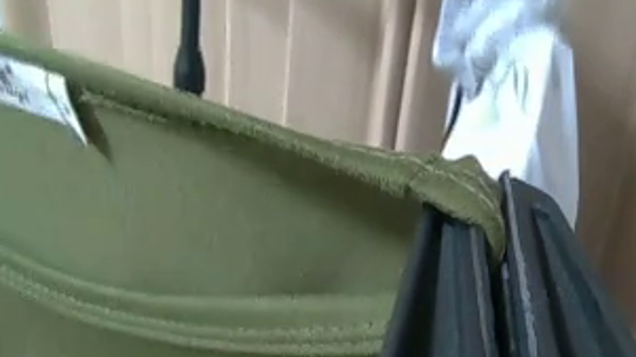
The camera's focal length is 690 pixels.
Input: What's the range from the camera to pixel (630, 224) in centimeters? Return JSON.
Output: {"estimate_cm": 66.0}
Input: Can you see whether pixel (339, 113) or pixel (605, 22) is farther from the camera? Return JSON.
Output: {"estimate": "pixel (339, 113)"}
Input: For the log: distance between pixel (339, 113) and pixel (417, 138) in centimeters? Return JSON.
Output: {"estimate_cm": 12.4}
Input: Estimate the distance between the camera and pixel (605, 208). Give it in centimeters. Return JSON.
Output: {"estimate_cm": 68.3}
Input: Range to pixel (417, 138) in centimeters? Return JSON.
Output: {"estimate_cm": 78.8}
Input: What's the z-distance of pixel (632, 72) from the camera in centimeters? Return JSON.
Output: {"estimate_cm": 61.9}
